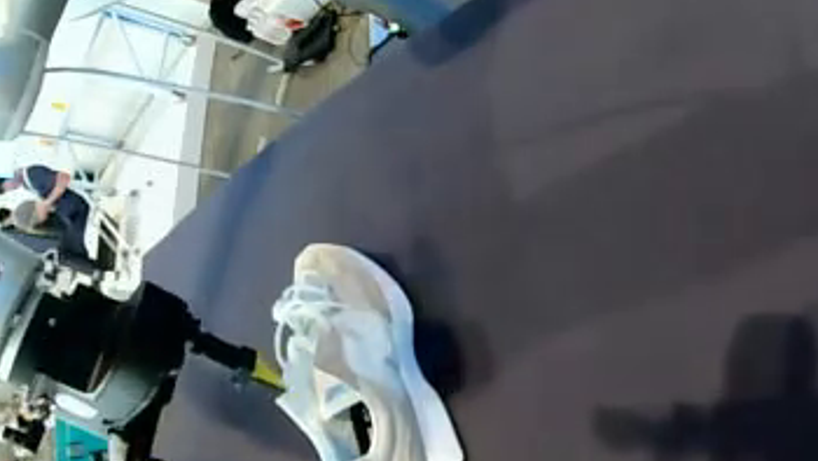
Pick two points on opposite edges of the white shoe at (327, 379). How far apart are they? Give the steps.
Physical size ≈ 12.7 cm
Endpoints: (280, 396), (412, 349)
Size in pixels = √((412 - 280)² + (396 - 349)²) = 140 px
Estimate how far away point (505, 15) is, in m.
0.426
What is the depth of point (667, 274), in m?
0.296
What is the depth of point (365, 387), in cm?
40.7
